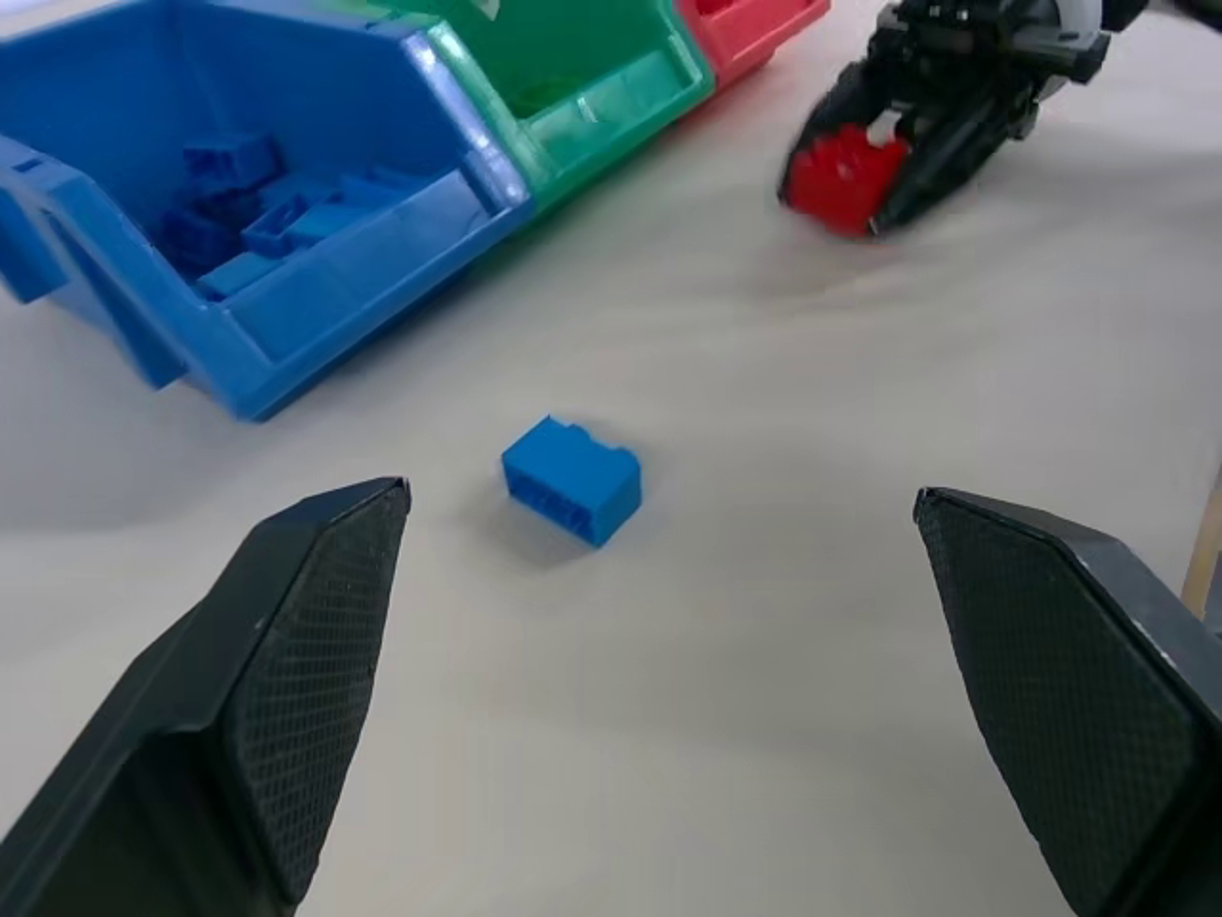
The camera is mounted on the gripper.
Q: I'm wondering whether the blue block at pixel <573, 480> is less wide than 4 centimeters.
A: yes
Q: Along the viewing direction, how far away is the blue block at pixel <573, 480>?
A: Roughly 0.190 meters.
